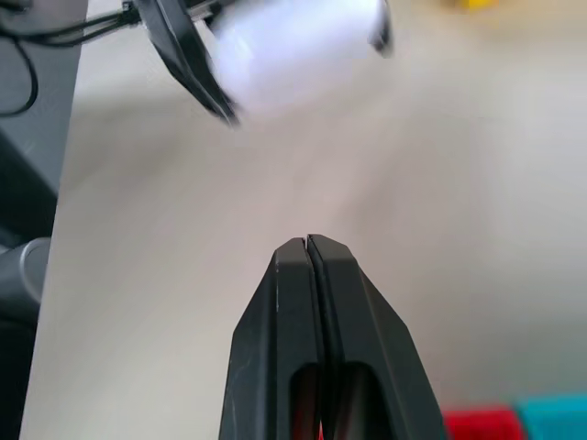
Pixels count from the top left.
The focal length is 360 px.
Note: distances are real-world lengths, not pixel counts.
Q1. If I drew a straight line from the point at <281, 309> to the point at <323, 325>, how long would it be? Roughly is fine. Say it as you would aloud.
A1. eight millimetres

Q2. Can you see whether the point at <181, 16> or the point at <323, 325> is farther from the camera?
A2. the point at <181, 16>

Q3. Where along the depth axis is the point at <352, 328>, counting from the camera? Roughly is fine. Say it as you would aloud.
A3. sixty-one millimetres

Q4. Let me know the depth of the point at <281, 309>. Roughly is fine. Say it as you would aloud.
A4. sixty-four millimetres

